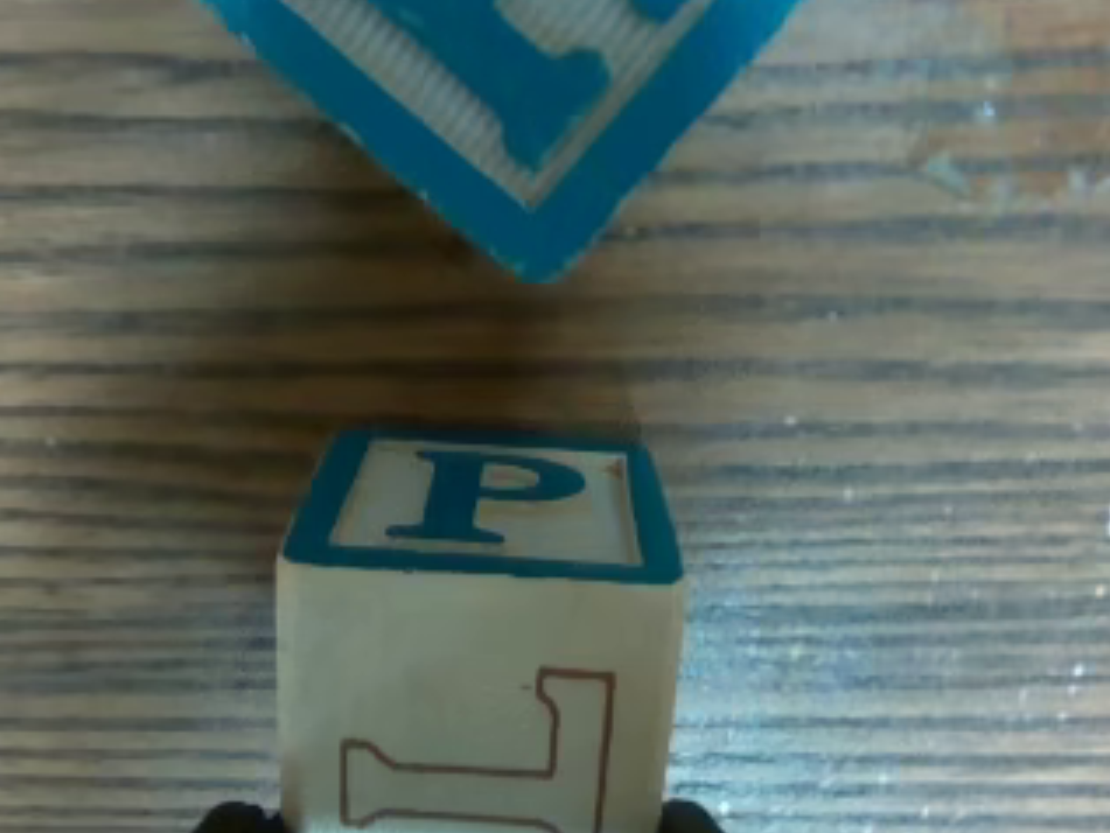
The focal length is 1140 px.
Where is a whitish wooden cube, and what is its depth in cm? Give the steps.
Pixel: (481, 589)
Edges: (279, 657), (674, 684)
Size in pixels = √((674 - 279)² + (684 - 657)²) = 396 px
True size ≈ 2.9 cm
Depth = focal length · true size / size in pixels = 1140 · 2.9 / 396 = 8.3 cm
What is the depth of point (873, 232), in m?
0.098
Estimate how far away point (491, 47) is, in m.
0.067
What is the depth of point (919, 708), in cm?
11.5
